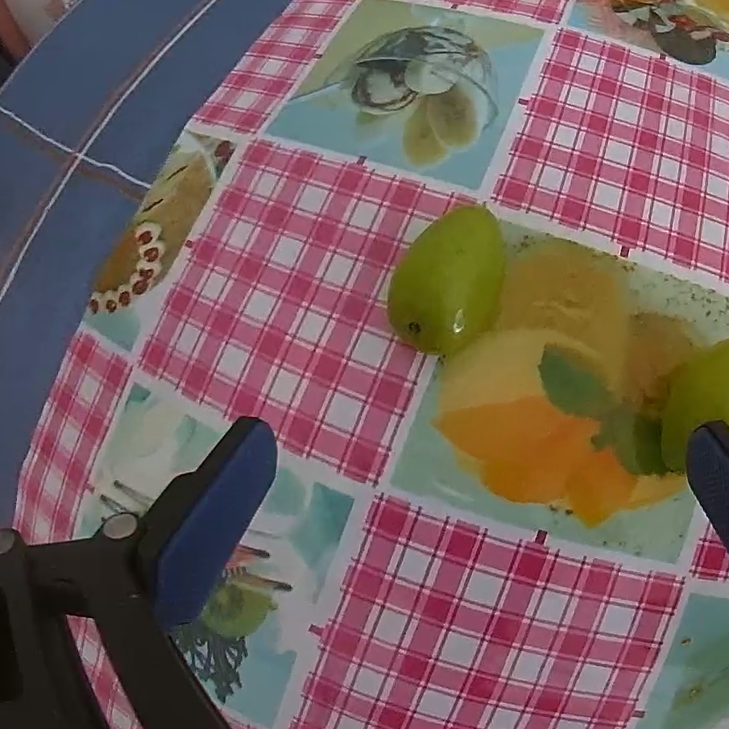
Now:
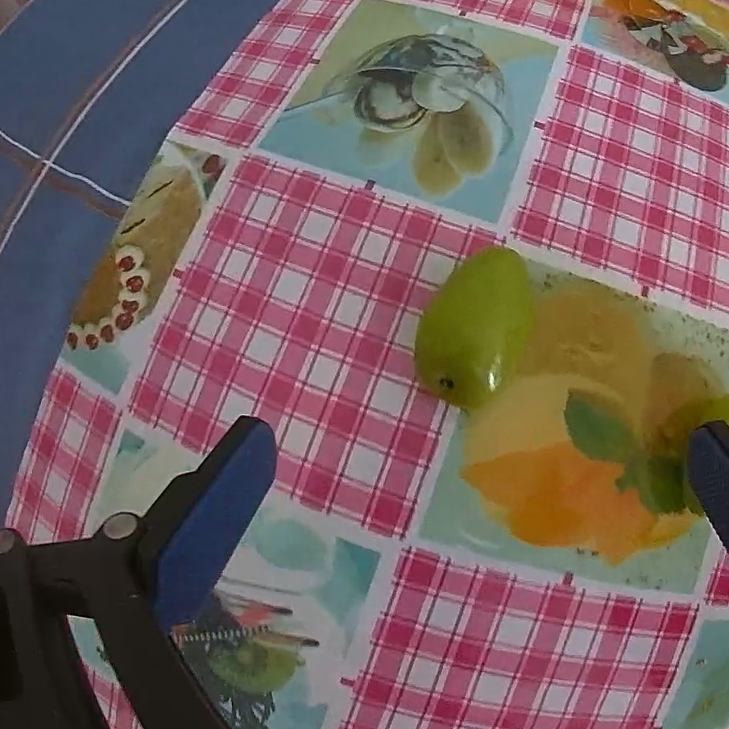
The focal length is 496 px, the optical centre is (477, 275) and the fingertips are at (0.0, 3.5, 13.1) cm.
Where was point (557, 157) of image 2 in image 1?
[540, 130]
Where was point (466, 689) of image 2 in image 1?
[433, 647]
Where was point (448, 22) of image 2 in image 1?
[440, 15]
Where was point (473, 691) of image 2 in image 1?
[440, 650]
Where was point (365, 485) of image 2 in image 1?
[343, 431]
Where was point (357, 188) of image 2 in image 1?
[350, 164]
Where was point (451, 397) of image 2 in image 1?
[423, 344]
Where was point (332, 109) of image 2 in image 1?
[331, 97]
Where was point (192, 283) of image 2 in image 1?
[200, 252]
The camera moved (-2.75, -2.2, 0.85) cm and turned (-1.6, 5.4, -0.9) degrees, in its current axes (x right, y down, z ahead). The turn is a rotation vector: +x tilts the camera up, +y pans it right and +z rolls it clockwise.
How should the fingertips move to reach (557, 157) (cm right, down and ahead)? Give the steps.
In image 1: (540, 130)
Lens distortion: small
With the camera's turn undone = (540, 130) rotated by (1.6, -5.4, 0.9) degrees = (496, 117)
Disparity in x = 496 - 557 = -61 px
Pixels from centre = 496 - 477 = 19 px
Depth = (focal length × move right - pixels from centre × move ahead) / disparity = (496 × (-2.75) - 19 × 0.85) / (-61) = (-1364 - 16.15) / (-61) = -1380.15 / (-61) = 22.6 cm
Right of the camera ≈ 3.8 cm
Down from the camera ≈ -5.6 cm
From the fingertips = (right, down, depth) - fingertips = (3.8, -5.6, 22.6) - (0.0, 3.5, 13.1) = (3.8, -9.1, 9.5) cm
Is that point where the fingertips would close? no
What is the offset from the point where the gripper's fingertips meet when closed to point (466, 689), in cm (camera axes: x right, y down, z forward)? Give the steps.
In image 1: (433, 647)
Lens distortion: too large to triangulate
Depth by eye ≈ 13.6 cm
Right of the camera ≈ -0.4 cm
Down from the camera ≈ 15.3 cm
From the fingertips = (right, down, depth) - fingertips = (-0.4, 15.3, 13.6) - (0.0, 3.5, 13.1) = (-0.4, 11.8, 0.5) cm
Is that point where the fingertips would close? no
